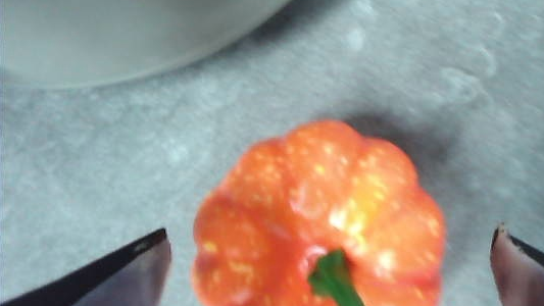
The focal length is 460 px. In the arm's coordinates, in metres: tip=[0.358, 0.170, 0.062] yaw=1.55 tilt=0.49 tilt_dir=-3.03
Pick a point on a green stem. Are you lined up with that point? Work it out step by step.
Green stem: at (330, 281)
Where the gripper would land: (332, 241)
Gap right in the picture ≈ 0.000 m
Gap up in the picture ≈ -0.010 m
Picture right, in the arm's axes = (cos(yaw), sin(yaw)) = (cos(1.55), sin(1.55)) = (0.021, 1.000)
Picture up, in the arm's axes = (-sin(yaw), cos(yaw)) = (-1.000, 0.021)
Move = gap right · picture right + gap up · picture up = 0.000 · (0.021, 1.000) + (-0.010) · (-1.000, 0.021) = (0.010, 0.000) m
Goal = tip + move = (0.358, 0.170) + (0.010, 0.000) = (0.368, 0.170) m
Length of the move = √(0.010² + 0.000²) = 0.010 m
Lined up (within 0.02 m)? 0.010 < 0.02, so yes
